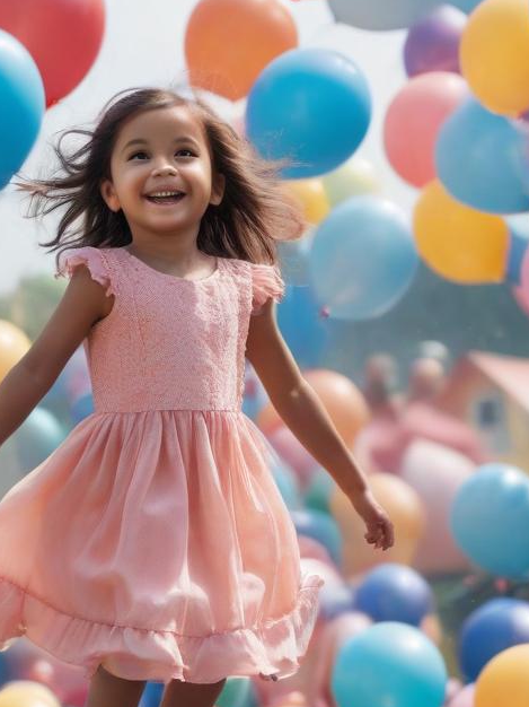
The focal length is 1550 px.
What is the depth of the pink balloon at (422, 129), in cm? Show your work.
Edge pixels: (454, 73), (411, 187)
Physical span ≈ 40.3 cm
Span in pixels = √((454 - 411)² + (187 - 73)²) = 122 px
Distance = focal length · physical span / span in pixels = 1550 · 40.3 / 122 = 512.0 cm
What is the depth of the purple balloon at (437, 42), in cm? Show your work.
Edge pixels: (440, 6), (440, 72)
Physical span ≈ 22.3 cm
Span in pixels = 72 - 6 = 66 px
Distance = focal length · physical span / span in pixels = 1550 · 22.3 / 66 = 523.7 cm
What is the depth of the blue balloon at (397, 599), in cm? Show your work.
Edge pixels: (353, 597), (432, 597)
Physical span ≈ 27.4 cm
Span in pixels = 432 - 353 = 79 px
Distance = focal length · physical span / span in pixels = 1550 · 27.4 / 79 = 537.6 cm
